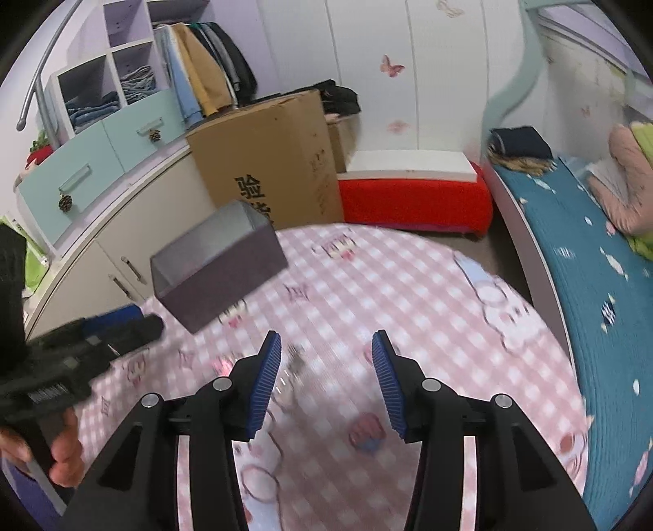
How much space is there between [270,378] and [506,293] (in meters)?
0.232

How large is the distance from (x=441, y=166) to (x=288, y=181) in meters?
0.747

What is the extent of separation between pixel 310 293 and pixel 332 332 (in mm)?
54

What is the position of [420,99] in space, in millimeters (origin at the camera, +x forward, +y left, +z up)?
(1025, -483, 907)

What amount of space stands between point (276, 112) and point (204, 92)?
0.470m

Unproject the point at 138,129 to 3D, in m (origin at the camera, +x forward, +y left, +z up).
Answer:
(0.616, 0.694, 0.529)

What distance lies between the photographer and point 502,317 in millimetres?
193

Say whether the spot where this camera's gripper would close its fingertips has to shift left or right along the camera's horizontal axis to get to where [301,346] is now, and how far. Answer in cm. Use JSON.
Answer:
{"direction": "left", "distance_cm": 2.5}

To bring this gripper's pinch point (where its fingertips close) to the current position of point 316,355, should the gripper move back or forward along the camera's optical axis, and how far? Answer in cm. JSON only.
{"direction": "forward", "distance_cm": 8.2}

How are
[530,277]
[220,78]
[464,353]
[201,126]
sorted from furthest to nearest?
[220,78] → [201,126] → [530,277] → [464,353]

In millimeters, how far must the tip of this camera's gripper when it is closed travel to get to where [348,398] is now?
80

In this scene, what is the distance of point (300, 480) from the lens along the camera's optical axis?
0.138m

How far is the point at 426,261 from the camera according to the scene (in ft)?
0.849

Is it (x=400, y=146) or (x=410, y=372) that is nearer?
(x=410, y=372)

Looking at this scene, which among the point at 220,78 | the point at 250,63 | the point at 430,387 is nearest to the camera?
the point at 430,387

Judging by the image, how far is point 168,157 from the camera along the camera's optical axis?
2.575 feet

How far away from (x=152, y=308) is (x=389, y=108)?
53.70 inches

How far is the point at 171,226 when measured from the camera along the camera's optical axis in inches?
30.63

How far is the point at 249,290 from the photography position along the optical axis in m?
0.271

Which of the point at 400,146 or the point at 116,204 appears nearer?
the point at 116,204

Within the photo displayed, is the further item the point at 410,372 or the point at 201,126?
the point at 201,126

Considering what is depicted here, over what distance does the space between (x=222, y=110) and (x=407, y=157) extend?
94.6 cm

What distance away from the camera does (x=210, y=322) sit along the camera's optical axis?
25.6 centimetres

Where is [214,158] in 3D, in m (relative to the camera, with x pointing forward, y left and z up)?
(0.780, 0.411, 0.416)

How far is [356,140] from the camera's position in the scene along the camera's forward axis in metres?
1.301

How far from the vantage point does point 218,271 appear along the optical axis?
0.235m

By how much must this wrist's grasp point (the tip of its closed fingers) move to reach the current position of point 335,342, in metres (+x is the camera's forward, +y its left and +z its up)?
(0.087, -0.006, -0.024)
